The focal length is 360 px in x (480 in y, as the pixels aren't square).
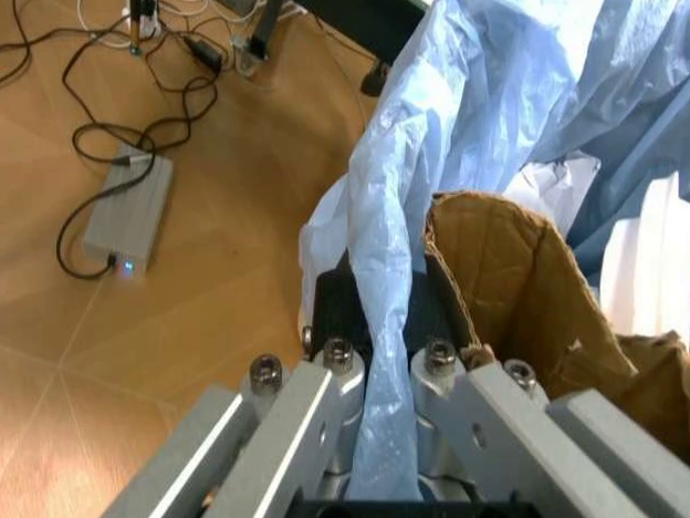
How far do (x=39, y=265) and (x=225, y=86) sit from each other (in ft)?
2.36

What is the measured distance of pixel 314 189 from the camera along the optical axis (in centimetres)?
123.4

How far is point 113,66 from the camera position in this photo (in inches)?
43.12

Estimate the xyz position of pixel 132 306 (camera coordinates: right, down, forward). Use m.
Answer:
(-0.499, 0.083, 0.829)

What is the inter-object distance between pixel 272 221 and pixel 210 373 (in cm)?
40.6

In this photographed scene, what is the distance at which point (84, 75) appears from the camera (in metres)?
1.04

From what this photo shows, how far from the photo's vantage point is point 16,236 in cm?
78.6

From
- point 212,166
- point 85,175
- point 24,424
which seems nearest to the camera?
point 24,424

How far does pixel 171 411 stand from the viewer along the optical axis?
772 millimetres

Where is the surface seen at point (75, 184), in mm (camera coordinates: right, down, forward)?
(-680, -141, 891)

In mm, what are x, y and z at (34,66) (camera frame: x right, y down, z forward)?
(-861, -400, 981)

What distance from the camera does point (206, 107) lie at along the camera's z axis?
118.6cm

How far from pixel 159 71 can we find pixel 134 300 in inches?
25.12

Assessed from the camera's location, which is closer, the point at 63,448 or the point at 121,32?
the point at 63,448

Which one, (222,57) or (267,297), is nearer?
(267,297)

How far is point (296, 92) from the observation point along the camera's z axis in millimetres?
1430

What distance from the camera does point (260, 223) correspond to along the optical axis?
108.3 centimetres

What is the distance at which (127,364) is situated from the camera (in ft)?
2.54

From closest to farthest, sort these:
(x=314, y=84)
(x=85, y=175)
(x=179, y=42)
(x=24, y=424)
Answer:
1. (x=24, y=424)
2. (x=85, y=175)
3. (x=179, y=42)
4. (x=314, y=84)

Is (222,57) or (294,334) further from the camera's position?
(222,57)

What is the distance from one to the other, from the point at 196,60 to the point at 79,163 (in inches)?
20.02

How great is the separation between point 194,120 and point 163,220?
1.051 ft

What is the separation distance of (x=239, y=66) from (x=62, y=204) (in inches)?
27.40
